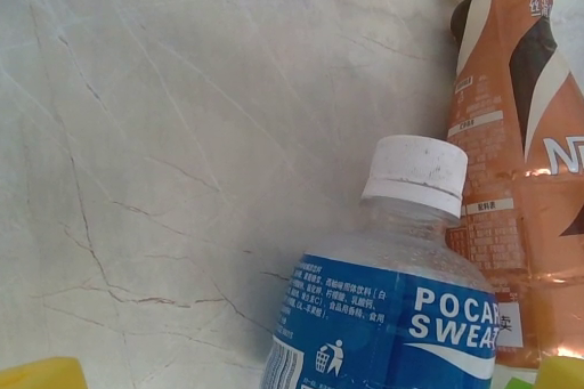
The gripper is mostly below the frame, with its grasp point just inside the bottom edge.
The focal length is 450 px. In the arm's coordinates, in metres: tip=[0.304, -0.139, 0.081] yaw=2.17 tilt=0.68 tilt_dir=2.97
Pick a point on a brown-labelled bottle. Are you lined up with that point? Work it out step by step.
Brown-labelled bottle: pixel (529, 188)
Spot straight below the gripper: (214, 321)
Error right in the picture: about 0.087 m
Error up in the picture: about 0.042 m
Picture right, in the arm's axes = (cos(yaw), sin(yaw)) = (cos(2.17), sin(2.17)) = (-0.564, 0.826)
Picture up, in the arm's axes = (-sin(yaw), cos(yaw)) = (-0.826, -0.564)
Move = error right * picture right + error up * picture up = 0.087 * (-0.564, 0.826) + 0.042 * (-0.826, -0.564) = (-0.084, 0.048) m
Target = tip + move = (0.304, -0.139) + (-0.084, 0.048) = (0.220, -0.091) m
Length of the move = sqrt((-0.084)^2 + 0.048^2) = 0.097 m
Lined up (within 0.02 m)? 0.097 >= 0.02, so no
